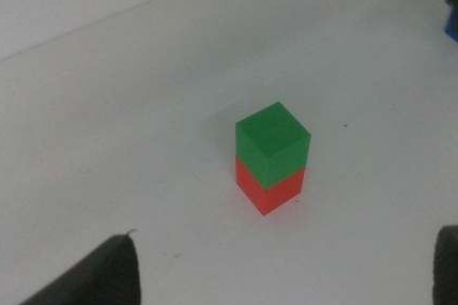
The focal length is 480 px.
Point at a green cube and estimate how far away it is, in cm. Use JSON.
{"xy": [273, 137], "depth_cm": 43.3}
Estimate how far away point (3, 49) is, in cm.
63.4
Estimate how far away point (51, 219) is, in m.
0.493
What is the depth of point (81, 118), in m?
0.585
